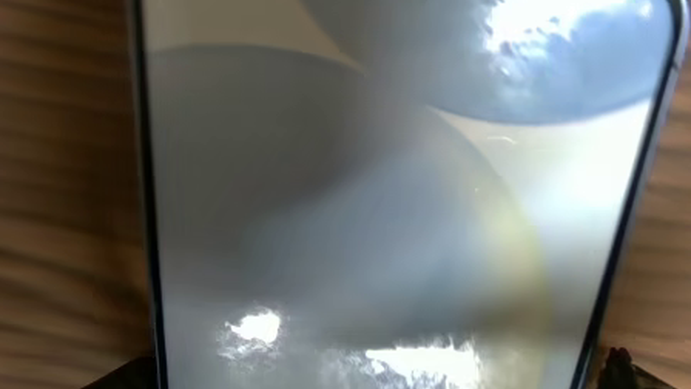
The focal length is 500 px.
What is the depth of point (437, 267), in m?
0.08
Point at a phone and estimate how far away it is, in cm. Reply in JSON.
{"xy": [404, 88], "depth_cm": 7.1}
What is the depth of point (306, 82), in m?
0.07
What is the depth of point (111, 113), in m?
0.08
